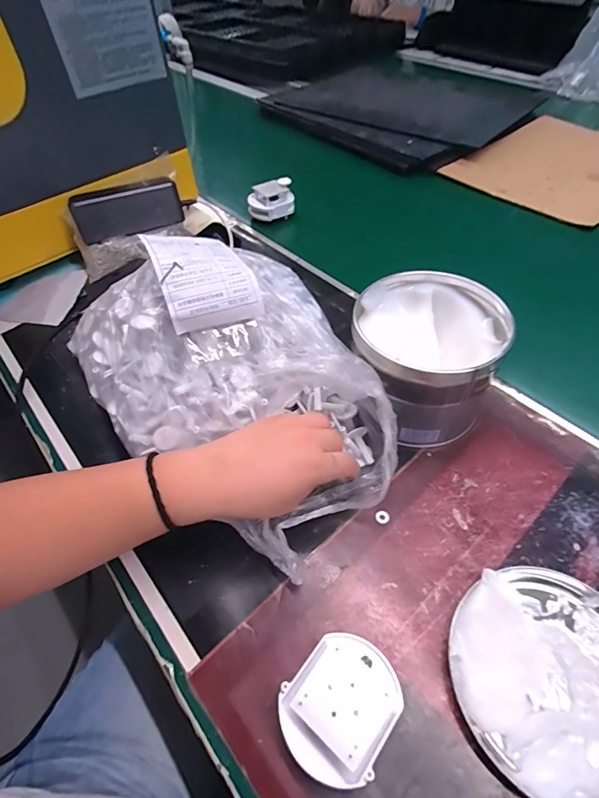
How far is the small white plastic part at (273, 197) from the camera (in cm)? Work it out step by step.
Edge pixels: (246, 199), (295, 199)
Real size ~ 7.5 cm
Size in the image = 295 - 246 = 49 px
Focal length ~ 410 px
Distance = focal length * real size / size in the image = 410 * 7.5 / 49 = 62.8 cm
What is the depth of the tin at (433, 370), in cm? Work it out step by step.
Edge pixels: (433, 271), (433, 447)
Real size ~ 16.1 cm
Size in the image = 447 - 271 = 176 px
Distance = focal length * real size / size in the image = 410 * 16.1 / 176 = 37.5 cm
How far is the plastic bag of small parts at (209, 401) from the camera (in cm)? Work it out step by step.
Edge pixels: (129, 274), (369, 507)
Real size ~ 27.4 cm
Size in the image = sqrt((369 - 129)**2 + (507 - 274)**2) = 334 px
Distance = focal length * real size / size in the image = 410 * 27.4 / 334 = 33.6 cm
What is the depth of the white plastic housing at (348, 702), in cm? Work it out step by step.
Edge pixels: (340, 632), (340, 790)
Real size ~ 9.3 cm
Size in the image = 790 - 632 = 158 px
Distance = focal length * real size / size in the image = 410 * 9.3 / 158 = 24.1 cm
